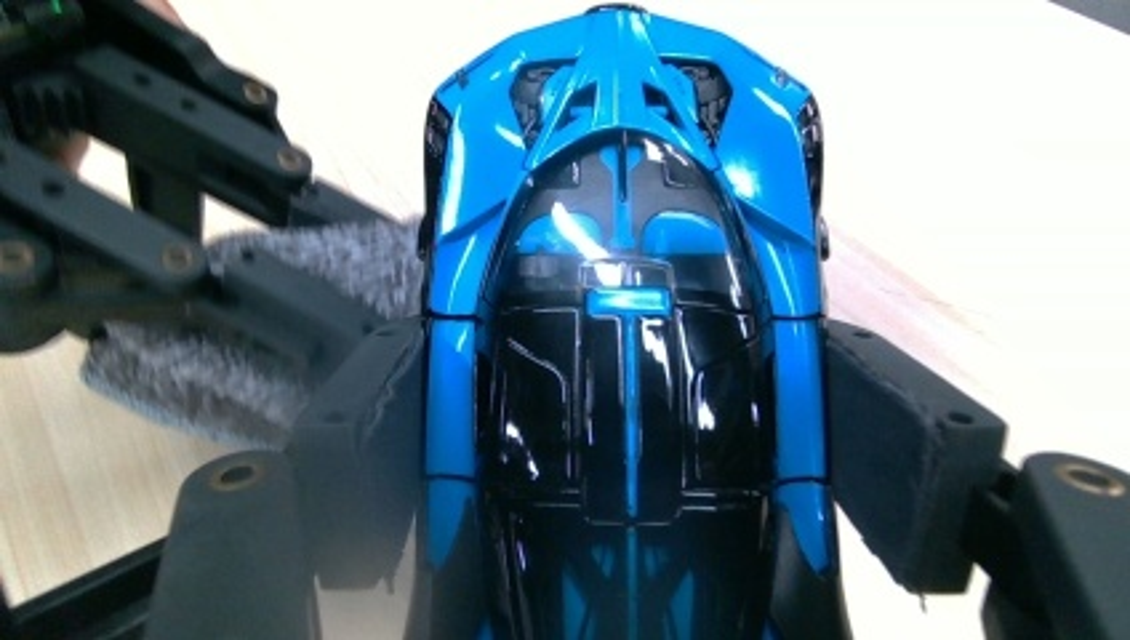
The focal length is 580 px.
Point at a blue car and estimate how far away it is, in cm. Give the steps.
Position in the image: (624, 238)
Opposite edges: (430, 322), (822, 322)
Apparent span = 822 − 430 = 392 px
Actual span ≈ 5.5 cm
Depth = focal length × actual span ÷ apparent span = 580 × 5.5 ÷ 392 = 8.1 cm
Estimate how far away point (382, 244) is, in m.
0.127
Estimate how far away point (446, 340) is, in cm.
8.1
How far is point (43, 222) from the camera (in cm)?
10.0
